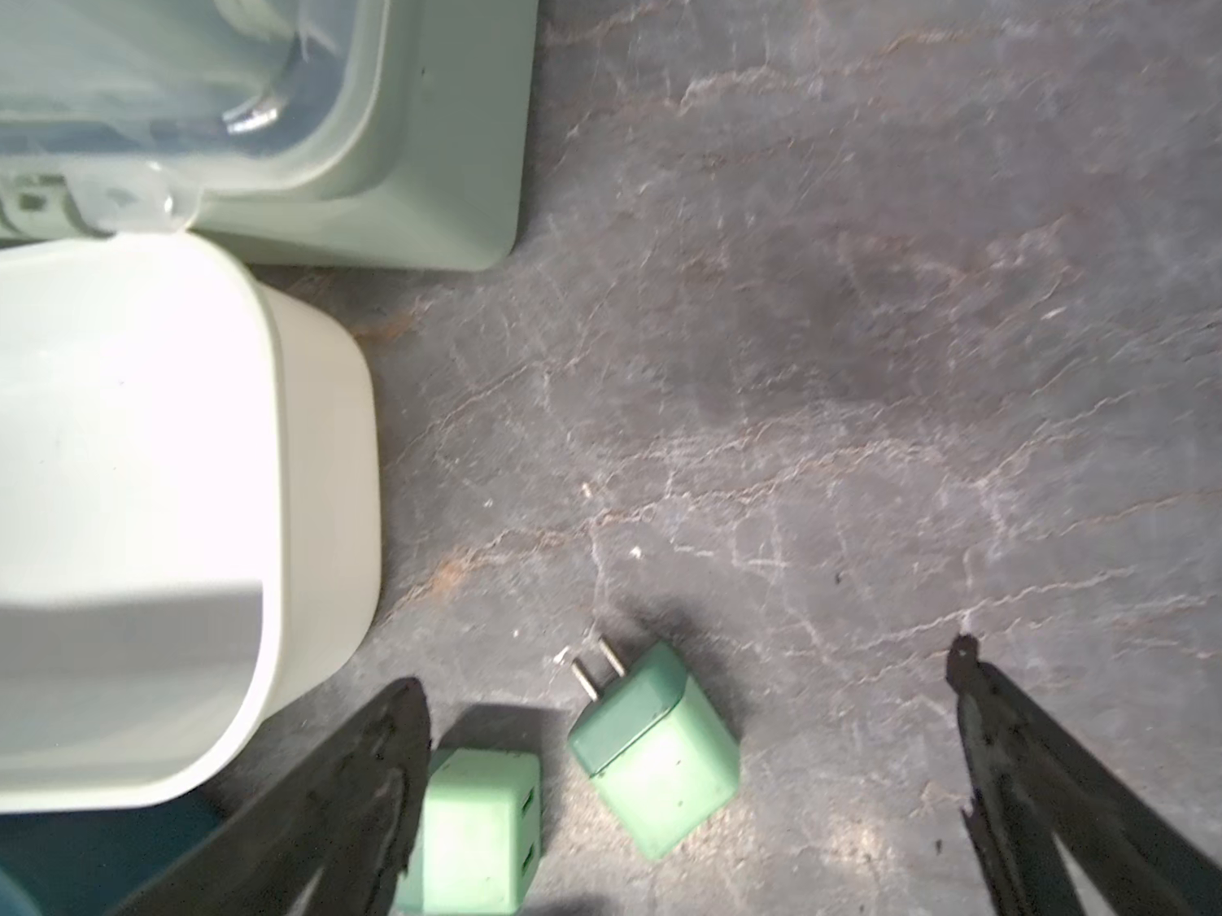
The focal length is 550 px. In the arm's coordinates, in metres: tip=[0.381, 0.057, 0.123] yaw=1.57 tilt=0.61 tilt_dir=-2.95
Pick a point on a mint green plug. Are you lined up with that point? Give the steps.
Mint green plug: at (652, 744)
Spot straight below the gripper: (729, 604)
Offset right in the image ≈ -0.024 m
Offset up in the image ≈ -0.039 m
Image right, in the arm's axes = (cos(yaw), sin(yaw)) = (cos(1.57), sin(1.57)) = (0.001, 1.000)
Image up, in the arm's axes = (-sin(yaw), cos(yaw)) = (-1.000, 0.001)
Move = offset right × image right + offset up × image up = -0.024 × (0.001, 1.000) + (-0.039) × (-1.000, 0.001) = (0.039, -0.024) m
Goal = tip + move = (0.381, 0.057) + (0.039, -0.024) = (0.420, 0.033) m
Distance to move = √(0.039² + (-0.024)²) = 0.046 m
Lined up (within 0.02 m)? 0.046 ≥ 0.02, so no
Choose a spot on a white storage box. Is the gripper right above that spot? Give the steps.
White storage box: at (148, 463)
Spot straight below the gripper: (729, 604)
Offset right in the image ≈ -0.253 m
Offset up in the image ≈ 0.048 m
Image right, in the arm's axes = (cos(yaw), sin(yaw)) = (cos(1.57), sin(1.57)) = (0.001, 1.000)
Image up, in the arm's axes = (-sin(yaw), cos(yaw)) = (-1.000, 0.001)
Move = offset right × image right + offset up × image up = -0.253 × (0.001, 1.000) + 0.048 × (-1.000, 0.001) = (-0.048, -0.253) m
Goal = tip + move = (0.381, 0.057) + (-0.048, -0.253) = (0.333, -0.196) m
Distance to move = √((-0.048)² + (-0.253)²) = 0.258 m
Lined up (within 0.02 m)? 0.258 ≥ 0.02, so no
